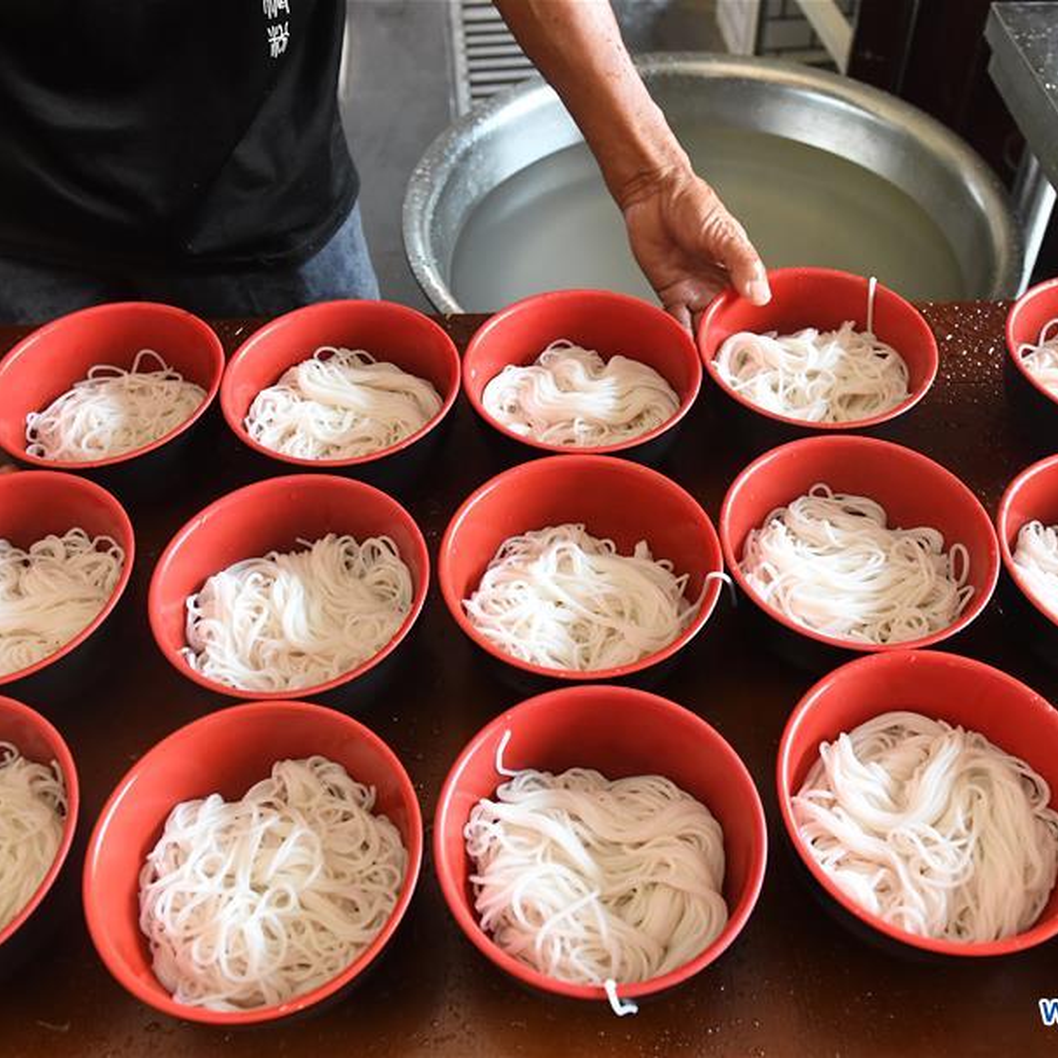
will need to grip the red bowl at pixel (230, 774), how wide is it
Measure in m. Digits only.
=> 0.171
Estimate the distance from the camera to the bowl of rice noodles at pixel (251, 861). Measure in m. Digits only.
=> 0.712
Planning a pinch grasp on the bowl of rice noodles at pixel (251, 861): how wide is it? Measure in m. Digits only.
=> 0.177
